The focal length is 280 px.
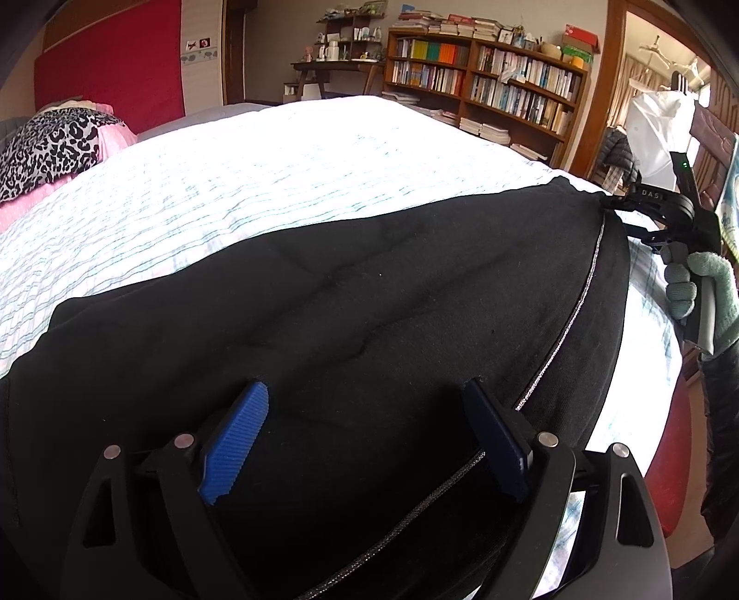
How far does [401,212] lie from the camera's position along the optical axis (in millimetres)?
207

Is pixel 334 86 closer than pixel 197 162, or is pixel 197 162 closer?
pixel 197 162

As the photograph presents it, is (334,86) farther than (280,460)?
Yes

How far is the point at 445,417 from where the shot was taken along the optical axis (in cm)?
10.9

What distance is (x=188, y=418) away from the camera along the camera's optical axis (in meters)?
0.098

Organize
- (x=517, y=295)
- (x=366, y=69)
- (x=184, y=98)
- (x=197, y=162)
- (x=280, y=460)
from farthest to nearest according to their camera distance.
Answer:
1. (x=184, y=98)
2. (x=366, y=69)
3. (x=197, y=162)
4. (x=517, y=295)
5. (x=280, y=460)

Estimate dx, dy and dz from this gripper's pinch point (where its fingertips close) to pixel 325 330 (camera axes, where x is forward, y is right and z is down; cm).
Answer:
(0.5, -1.9, -2.2)

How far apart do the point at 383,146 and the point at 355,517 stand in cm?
44.9

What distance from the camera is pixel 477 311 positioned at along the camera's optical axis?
0.149 m

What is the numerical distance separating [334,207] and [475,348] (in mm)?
189

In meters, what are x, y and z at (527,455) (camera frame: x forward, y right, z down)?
(0.062, 0.045, 0.042)

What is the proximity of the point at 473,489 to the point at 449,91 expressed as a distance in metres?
2.442

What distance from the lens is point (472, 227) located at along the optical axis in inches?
8.00

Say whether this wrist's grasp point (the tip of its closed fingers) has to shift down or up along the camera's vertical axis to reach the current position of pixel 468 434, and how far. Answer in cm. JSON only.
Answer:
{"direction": "down", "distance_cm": 1.9}

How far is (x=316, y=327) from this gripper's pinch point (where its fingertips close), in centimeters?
3.4

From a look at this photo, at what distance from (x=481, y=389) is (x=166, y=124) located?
2.718 m

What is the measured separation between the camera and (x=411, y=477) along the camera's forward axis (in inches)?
3.62

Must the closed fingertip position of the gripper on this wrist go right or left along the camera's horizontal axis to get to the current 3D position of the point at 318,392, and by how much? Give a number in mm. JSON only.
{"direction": "left", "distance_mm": 19}

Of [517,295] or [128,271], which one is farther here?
[128,271]

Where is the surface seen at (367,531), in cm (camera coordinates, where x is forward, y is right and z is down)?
(7.7, 0.1, 8.1)

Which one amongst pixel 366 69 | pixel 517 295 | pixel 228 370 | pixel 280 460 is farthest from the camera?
pixel 366 69

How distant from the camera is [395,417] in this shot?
0.108 meters

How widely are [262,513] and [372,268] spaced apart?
138mm

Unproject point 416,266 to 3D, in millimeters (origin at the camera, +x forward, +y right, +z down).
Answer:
(171, 31, -23)

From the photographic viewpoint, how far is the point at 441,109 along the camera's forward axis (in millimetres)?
1869

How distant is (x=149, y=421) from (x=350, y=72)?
11.356ft

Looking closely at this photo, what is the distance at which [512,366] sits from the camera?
12.8cm
